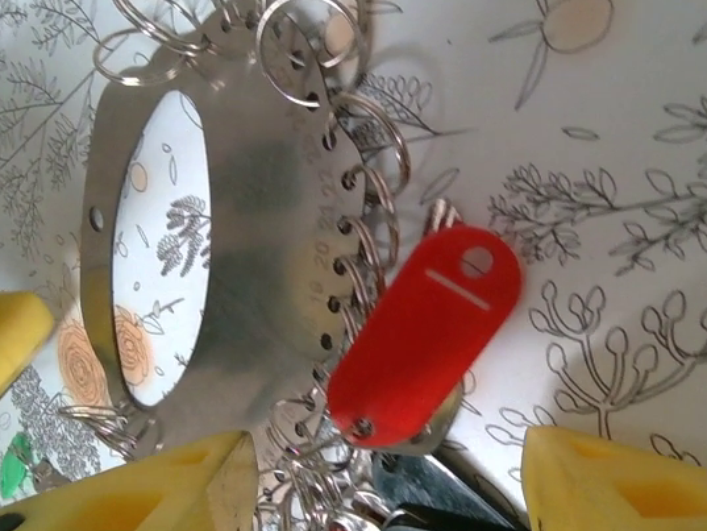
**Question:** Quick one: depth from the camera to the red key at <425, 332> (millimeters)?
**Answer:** 95mm.

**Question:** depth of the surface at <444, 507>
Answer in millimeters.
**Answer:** 113mm.

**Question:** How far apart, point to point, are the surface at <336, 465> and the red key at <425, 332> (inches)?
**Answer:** 2in.

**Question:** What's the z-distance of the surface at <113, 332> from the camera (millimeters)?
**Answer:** 193mm.

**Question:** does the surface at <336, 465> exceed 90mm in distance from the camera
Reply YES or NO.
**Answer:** YES.

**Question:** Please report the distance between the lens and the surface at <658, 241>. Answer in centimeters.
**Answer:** 8cm.

